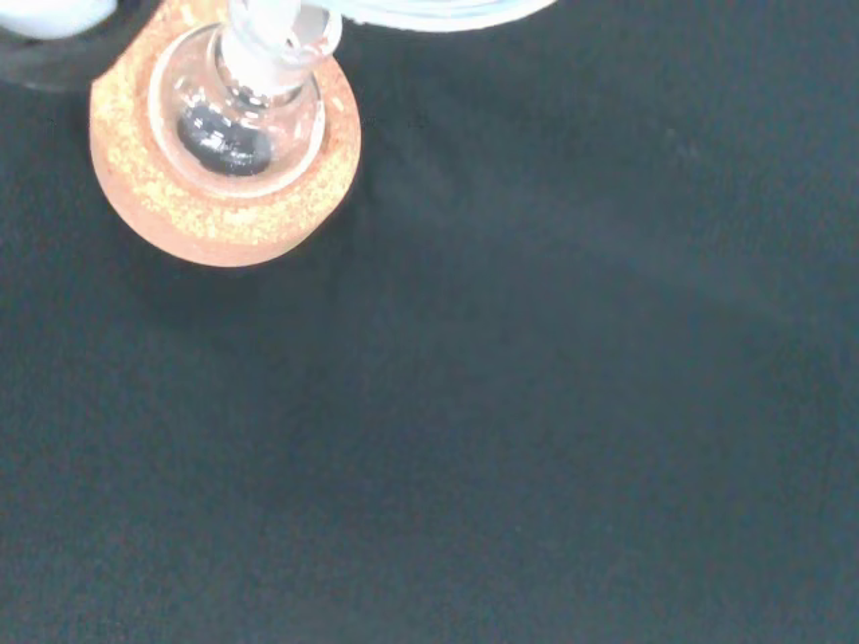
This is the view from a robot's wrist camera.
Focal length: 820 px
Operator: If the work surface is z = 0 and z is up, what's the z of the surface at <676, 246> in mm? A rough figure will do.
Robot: 0 mm
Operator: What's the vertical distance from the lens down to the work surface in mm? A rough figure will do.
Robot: 264 mm
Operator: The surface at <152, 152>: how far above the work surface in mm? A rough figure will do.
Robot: 30 mm
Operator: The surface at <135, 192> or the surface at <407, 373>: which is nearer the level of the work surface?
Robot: the surface at <407, 373>
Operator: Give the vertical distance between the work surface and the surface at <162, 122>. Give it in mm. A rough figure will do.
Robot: 31 mm
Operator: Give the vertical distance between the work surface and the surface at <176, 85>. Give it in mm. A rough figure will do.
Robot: 37 mm
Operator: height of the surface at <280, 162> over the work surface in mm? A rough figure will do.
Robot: 31 mm
